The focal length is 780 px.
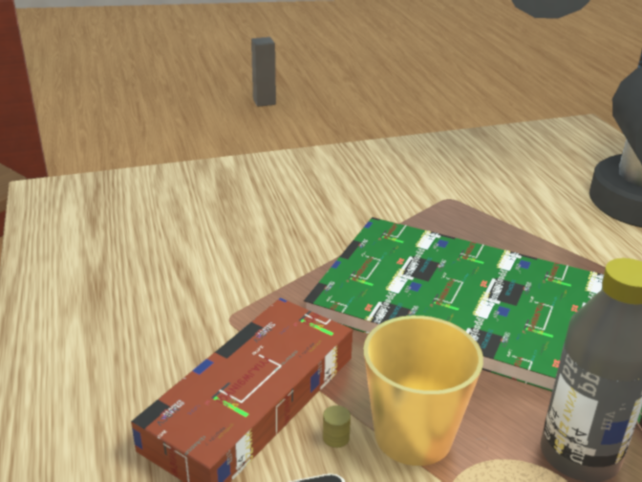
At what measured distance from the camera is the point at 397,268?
0.720 meters

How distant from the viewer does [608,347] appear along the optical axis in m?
0.480

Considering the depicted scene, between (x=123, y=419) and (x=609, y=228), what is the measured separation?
1.726ft

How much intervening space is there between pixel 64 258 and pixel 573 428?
0.488 metres

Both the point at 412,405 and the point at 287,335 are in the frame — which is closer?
the point at 412,405

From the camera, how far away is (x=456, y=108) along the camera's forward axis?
2783 millimetres

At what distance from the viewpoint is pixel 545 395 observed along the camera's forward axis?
606mm

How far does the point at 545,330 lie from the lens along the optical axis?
0.649 m

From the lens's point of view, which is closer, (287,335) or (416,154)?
(287,335)

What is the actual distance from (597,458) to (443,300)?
0.197 m

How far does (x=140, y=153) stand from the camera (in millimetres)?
2451

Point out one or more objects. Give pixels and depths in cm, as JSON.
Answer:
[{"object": "book", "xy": [459, 292], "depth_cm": 69.1}, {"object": "box", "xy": [242, 394], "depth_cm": 55.3}, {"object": "bottle", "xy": [603, 375], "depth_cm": 48.7}, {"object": "cylinder", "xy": [336, 426], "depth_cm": 54.4}]

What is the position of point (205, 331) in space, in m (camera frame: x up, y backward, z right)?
(-0.077, -0.661, -0.099)

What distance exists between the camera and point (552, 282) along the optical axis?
0.706 m

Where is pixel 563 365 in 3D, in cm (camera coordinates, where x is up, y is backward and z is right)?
(-8.1, -51.4, 15.7)

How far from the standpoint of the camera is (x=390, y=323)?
1.804 feet

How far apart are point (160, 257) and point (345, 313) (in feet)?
0.672
